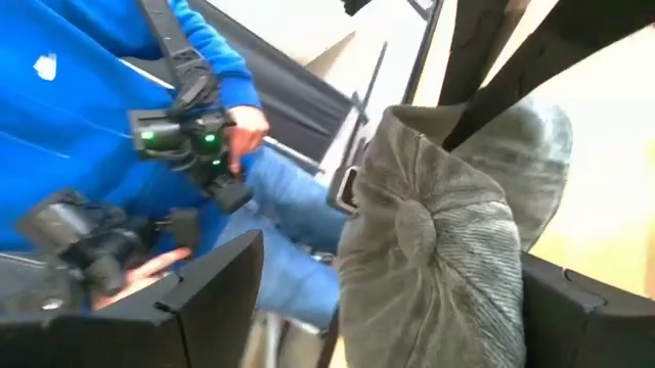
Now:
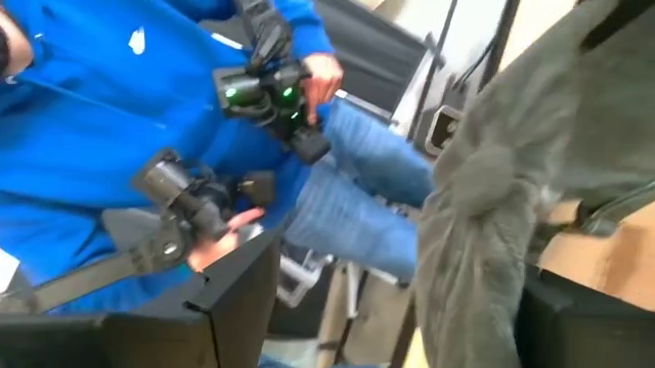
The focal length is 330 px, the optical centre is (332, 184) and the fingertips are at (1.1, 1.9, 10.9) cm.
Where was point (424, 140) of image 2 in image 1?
[335, 195]
